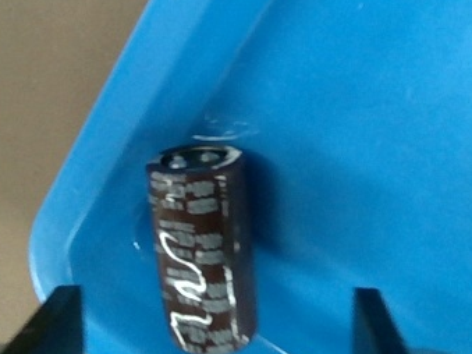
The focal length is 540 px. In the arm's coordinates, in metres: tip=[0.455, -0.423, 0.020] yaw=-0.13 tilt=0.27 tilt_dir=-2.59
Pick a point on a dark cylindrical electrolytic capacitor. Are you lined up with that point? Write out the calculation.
Dark cylindrical electrolytic capacitor: at (198, 191)
Going straight down, the gripper lands at: (217, 324)
Gap right in the picture ≈ -0.003 m
Gap up in the picture ≈ 0.045 m
Picture right, in the arm's axes = (cos(yaw), sin(yaw)) = (cos(-0.13), sin(-0.13)) = (0.992, -0.130)
Picture up, in the arm's axes = (-sin(yaw), cos(yaw)) = (0.130, 0.992)
Move = gap right × picture right + gap up × picture up = -0.003 × (0.992, -0.130) + 0.045 × (0.130, 0.992) = (0.003, 0.045) m
New position = tip + move = (0.455, -0.423) + (0.003, 0.045) = (0.458, -0.378) m
Length of the move = √(0.003² + 0.045²) = 0.045 m
Lined up (within 0.02 m)? 0.045 ≥ 0.02, so no
